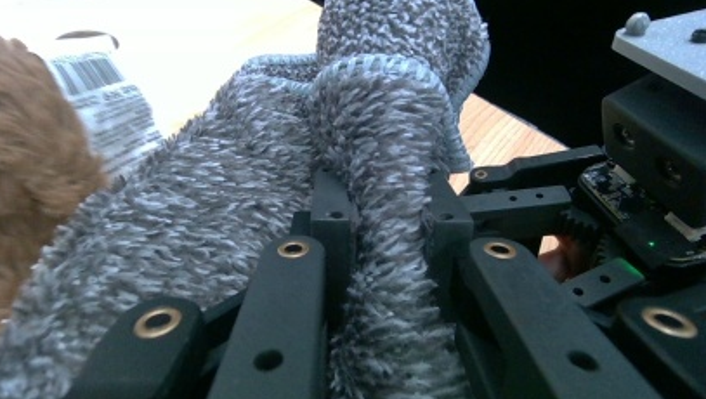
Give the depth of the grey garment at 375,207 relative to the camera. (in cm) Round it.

9 cm

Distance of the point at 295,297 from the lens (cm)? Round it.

6 cm

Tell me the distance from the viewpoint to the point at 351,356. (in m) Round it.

0.08 m

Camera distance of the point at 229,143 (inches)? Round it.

5 in

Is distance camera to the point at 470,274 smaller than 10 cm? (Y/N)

Y

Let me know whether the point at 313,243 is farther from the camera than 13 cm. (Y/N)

N

